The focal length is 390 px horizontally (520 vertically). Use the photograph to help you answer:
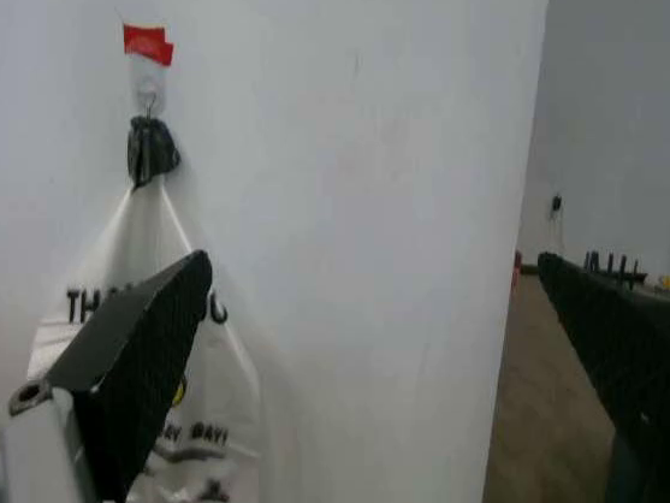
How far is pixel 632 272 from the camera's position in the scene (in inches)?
108.93

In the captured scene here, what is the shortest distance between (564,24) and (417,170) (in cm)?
262.9

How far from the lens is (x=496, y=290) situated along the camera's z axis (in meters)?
0.570

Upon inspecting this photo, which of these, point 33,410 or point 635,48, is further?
point 635,48

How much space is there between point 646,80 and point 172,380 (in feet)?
11.112

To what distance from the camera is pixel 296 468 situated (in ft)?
1.925

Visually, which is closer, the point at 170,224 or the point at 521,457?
the point at 170,224

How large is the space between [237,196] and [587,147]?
285.7 centimetres

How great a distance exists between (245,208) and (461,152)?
29.7cm

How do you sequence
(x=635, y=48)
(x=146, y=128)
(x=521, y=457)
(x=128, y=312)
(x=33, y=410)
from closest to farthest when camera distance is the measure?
1. (x=33, y=410)
2. (x=128, y=312)
3. (x=146, y=128)
4. (x=521, y=457)
5. (x=635, y=48)

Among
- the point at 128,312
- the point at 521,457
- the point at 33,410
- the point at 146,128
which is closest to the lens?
the point at 33,410

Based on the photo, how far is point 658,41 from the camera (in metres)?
2.562

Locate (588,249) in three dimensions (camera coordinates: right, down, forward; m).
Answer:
(1.792, -0.010, 2.747)

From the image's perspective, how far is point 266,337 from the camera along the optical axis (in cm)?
55.1

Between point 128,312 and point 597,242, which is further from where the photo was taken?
point 597,242

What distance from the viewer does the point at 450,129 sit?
0.528 metres

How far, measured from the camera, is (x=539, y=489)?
1.020 m

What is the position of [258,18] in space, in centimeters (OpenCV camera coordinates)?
(-9.6, -21.7, 48.6)

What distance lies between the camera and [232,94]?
19.57 inches

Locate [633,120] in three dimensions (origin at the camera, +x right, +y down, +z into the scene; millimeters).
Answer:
(2015, -660, 2628)

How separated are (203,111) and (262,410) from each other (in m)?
0.301

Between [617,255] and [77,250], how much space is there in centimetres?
324.4

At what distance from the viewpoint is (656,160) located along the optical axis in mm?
2685
